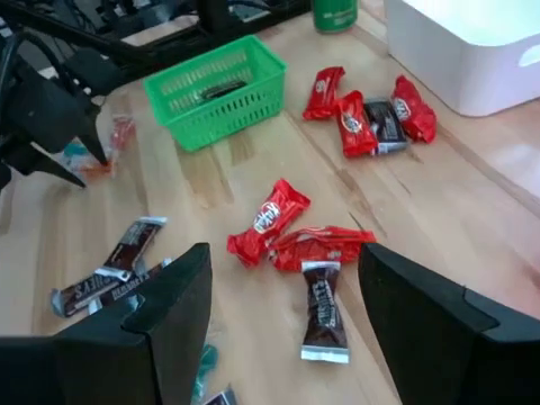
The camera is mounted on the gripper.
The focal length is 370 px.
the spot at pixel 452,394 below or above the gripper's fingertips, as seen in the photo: Below.
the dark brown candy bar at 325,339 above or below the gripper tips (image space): Below.
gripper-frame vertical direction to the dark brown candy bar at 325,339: Down.
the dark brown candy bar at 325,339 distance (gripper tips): 160 mm.
